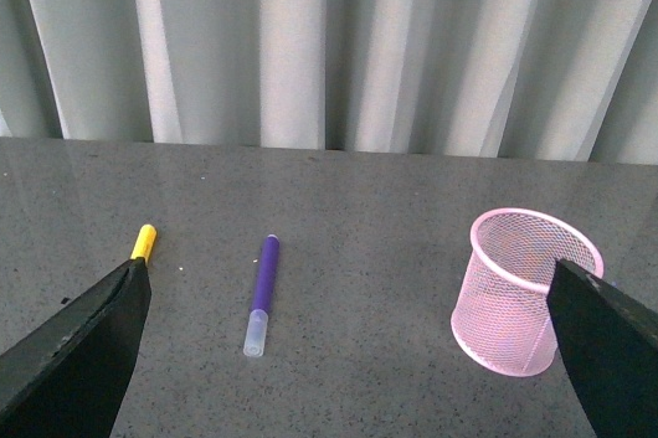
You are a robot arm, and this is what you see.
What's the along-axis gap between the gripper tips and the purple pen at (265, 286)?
~25.1 cm.
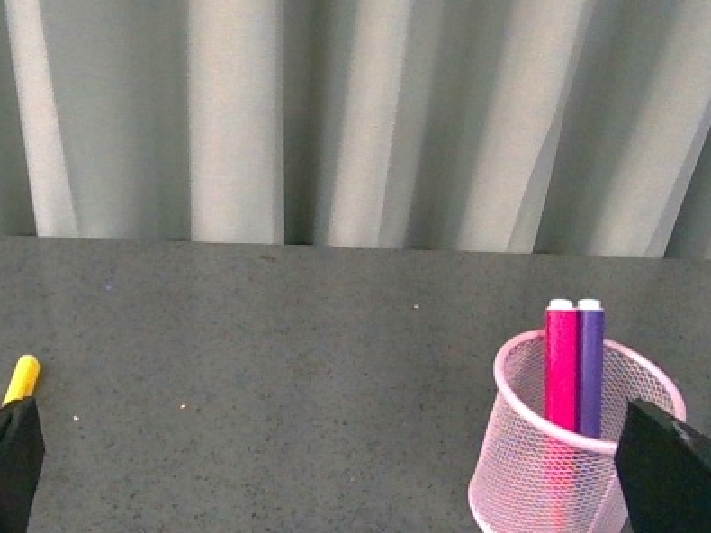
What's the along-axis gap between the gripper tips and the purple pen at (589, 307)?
~22.8 cm.
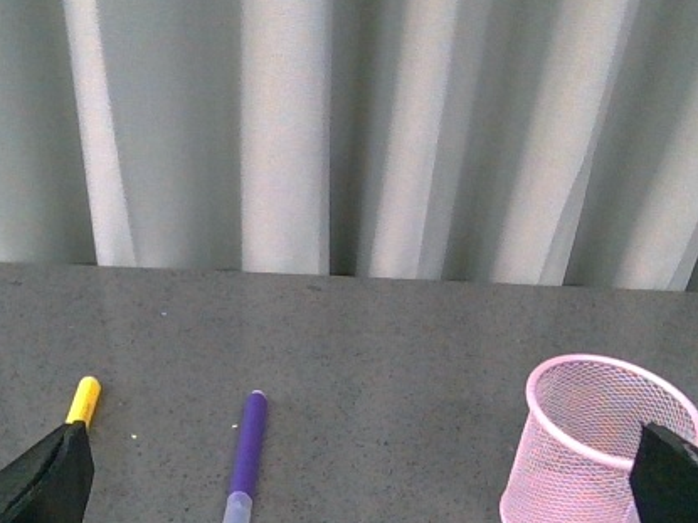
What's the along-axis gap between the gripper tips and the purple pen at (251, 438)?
~27.0 cm.
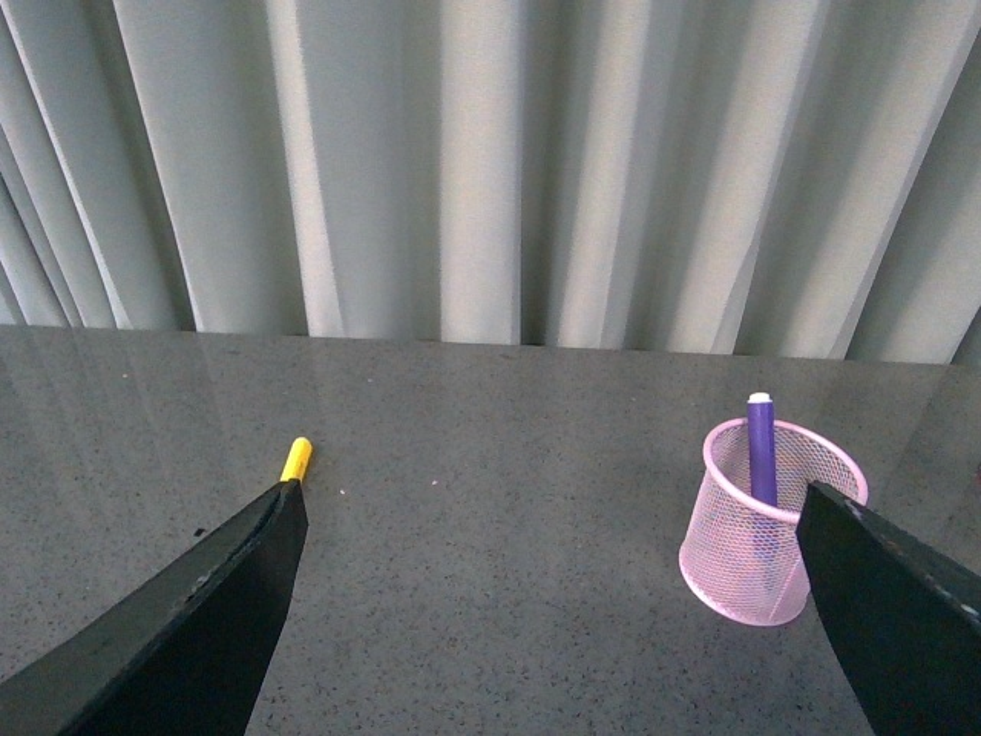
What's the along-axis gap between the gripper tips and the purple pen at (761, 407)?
~23.3 cm.
